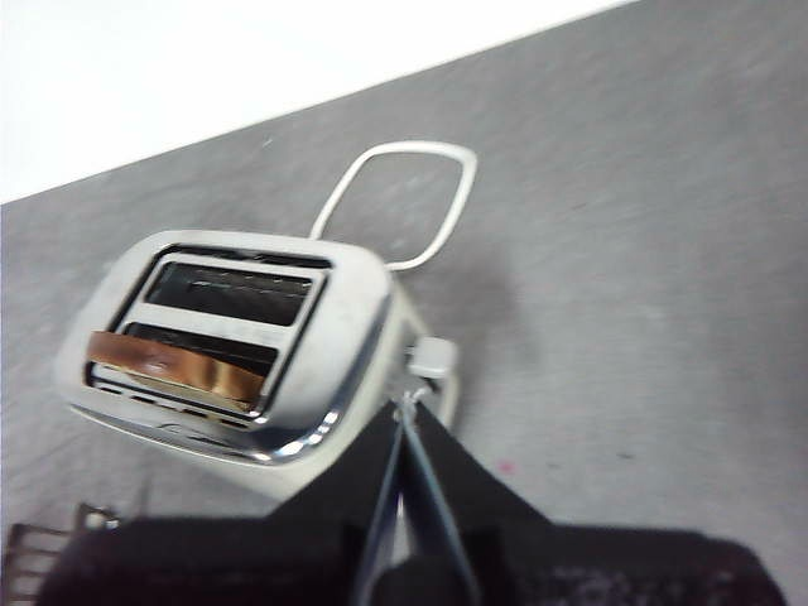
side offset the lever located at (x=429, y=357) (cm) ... right 1
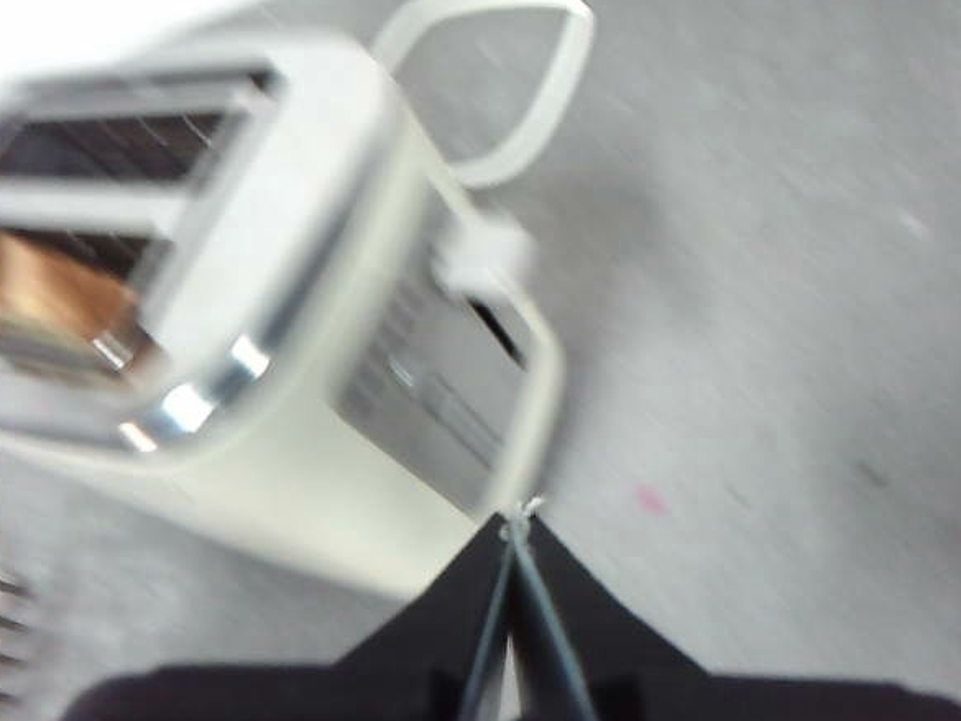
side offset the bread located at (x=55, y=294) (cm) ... left 13
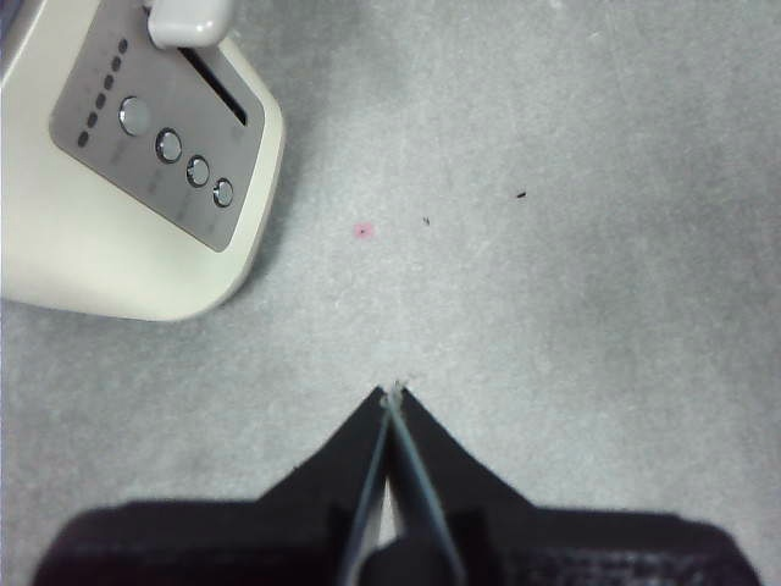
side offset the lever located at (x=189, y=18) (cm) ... left 8
